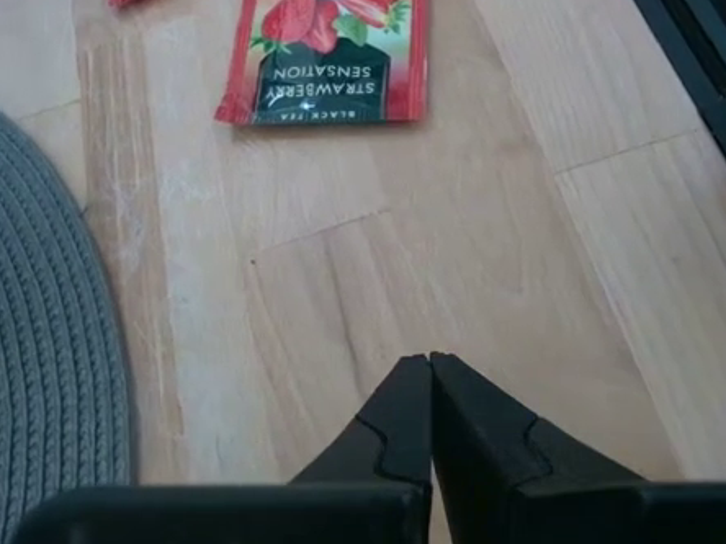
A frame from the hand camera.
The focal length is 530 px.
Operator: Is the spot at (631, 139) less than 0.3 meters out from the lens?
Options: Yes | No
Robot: Yes
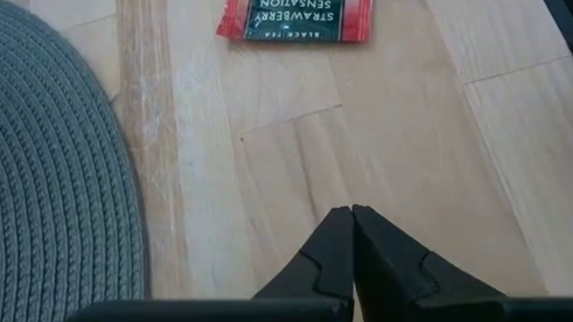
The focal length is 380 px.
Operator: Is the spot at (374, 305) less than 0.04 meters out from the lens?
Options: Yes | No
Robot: No
